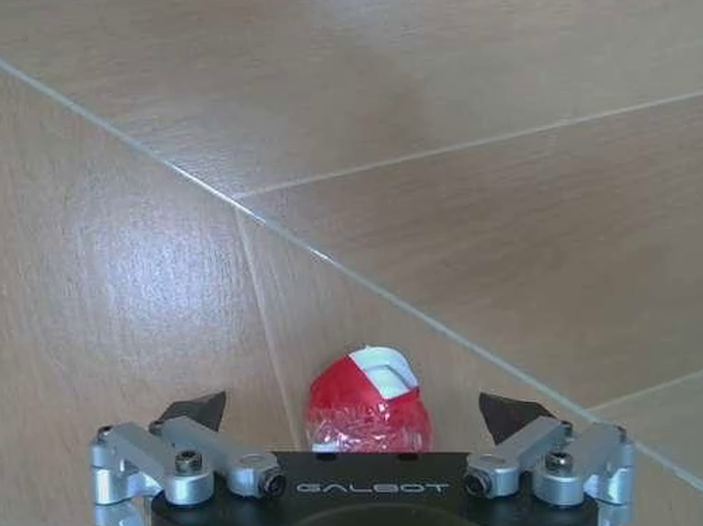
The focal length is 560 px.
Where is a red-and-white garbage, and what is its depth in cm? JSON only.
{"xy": [367, 404], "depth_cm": 22.2}
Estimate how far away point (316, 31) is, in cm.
26.3
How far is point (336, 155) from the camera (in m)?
0.260
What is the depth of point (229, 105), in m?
0.254
